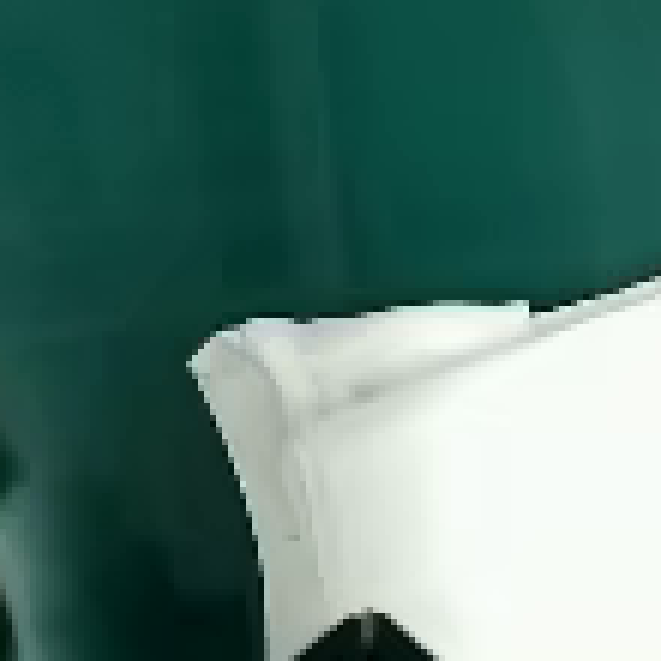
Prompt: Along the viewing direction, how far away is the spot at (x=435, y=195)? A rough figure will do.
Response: Approximately 46 cm.

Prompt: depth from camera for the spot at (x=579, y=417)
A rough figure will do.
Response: About 44 cm from the camera.

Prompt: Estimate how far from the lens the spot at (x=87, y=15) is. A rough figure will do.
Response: About 46 cm from the camera.

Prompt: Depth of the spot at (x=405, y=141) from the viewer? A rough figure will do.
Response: Estimated at 46 cm.

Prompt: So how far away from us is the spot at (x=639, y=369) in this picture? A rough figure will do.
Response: Looks like 45 cm.

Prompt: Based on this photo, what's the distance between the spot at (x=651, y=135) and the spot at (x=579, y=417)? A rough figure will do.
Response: Just about 10 cm.

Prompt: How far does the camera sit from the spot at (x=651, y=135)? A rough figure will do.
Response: 47 cm, roughly.

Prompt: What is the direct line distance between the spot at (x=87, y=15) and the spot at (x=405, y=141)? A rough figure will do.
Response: Just about 11 cm.

